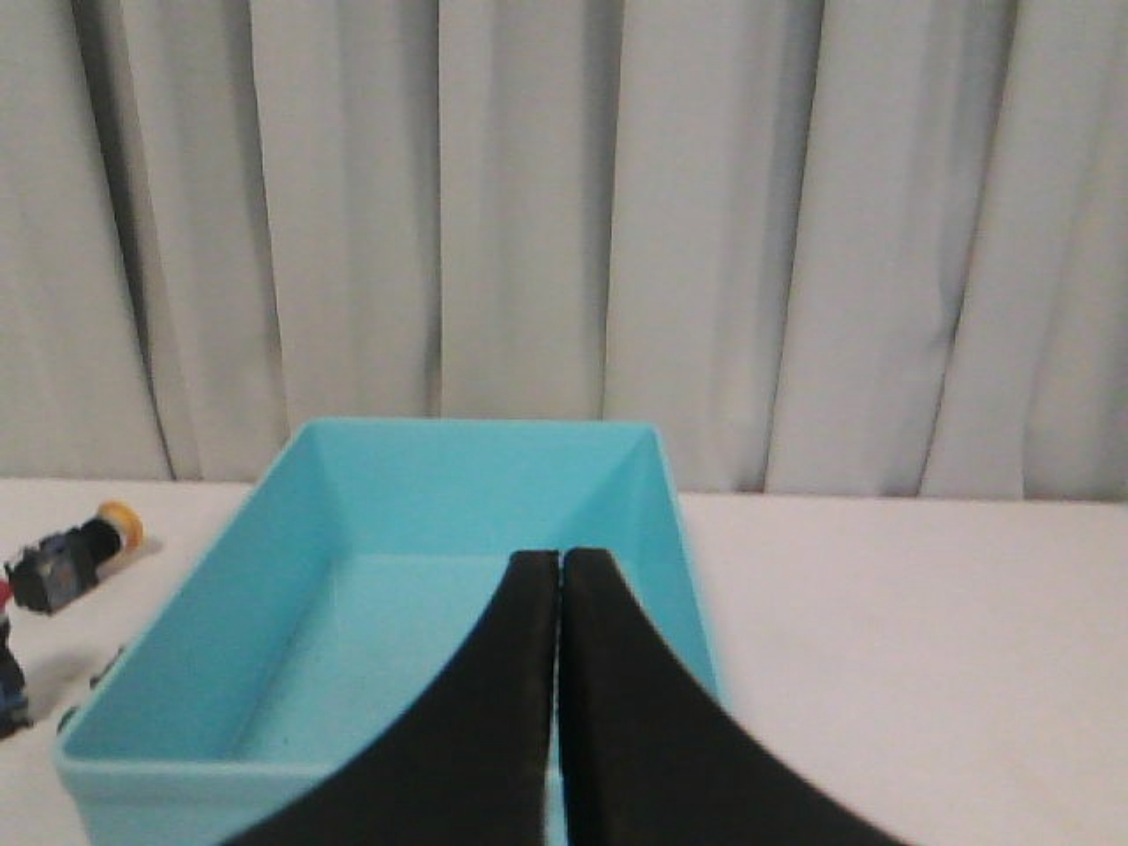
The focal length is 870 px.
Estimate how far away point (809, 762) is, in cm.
43.5
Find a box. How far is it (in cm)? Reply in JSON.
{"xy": [358, 564], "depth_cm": 59.2}
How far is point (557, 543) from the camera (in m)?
0.600
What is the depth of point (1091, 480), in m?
0.704
